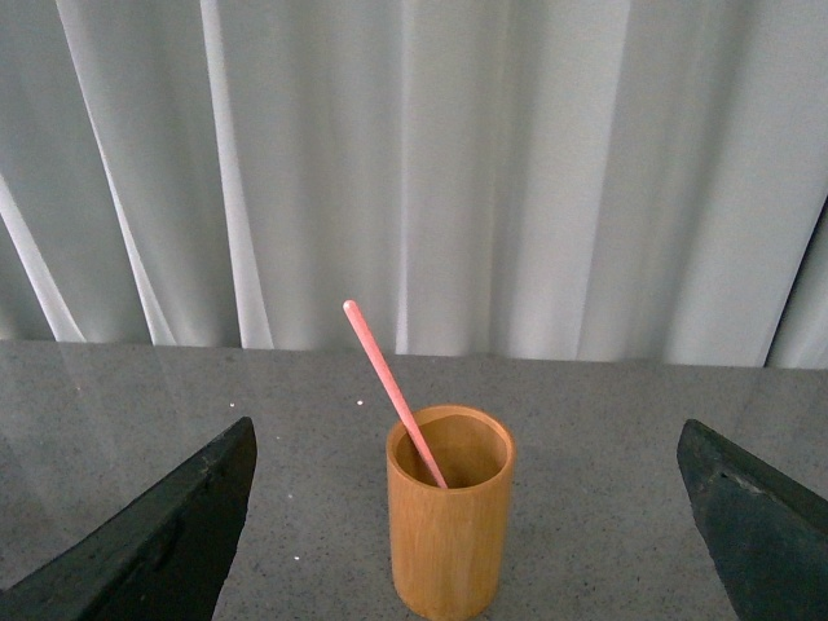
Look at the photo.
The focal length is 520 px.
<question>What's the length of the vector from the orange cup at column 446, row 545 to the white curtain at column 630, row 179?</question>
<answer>It comes to 40.5 cm.</answer>
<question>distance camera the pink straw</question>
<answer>Close to 32.4 cm.</answer>
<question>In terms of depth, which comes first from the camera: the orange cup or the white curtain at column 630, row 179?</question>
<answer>That would be the orange cup.</answer>
